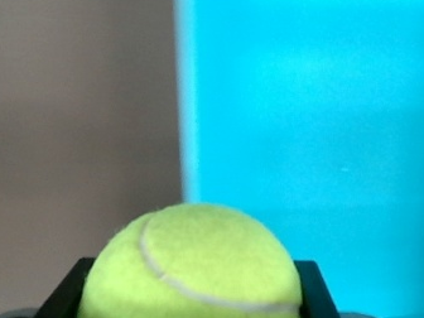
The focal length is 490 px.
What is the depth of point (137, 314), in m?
0.115
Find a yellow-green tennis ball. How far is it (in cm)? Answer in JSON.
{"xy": [192, 305], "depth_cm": 11.4}
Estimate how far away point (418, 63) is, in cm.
37.0
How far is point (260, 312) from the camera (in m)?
0.117
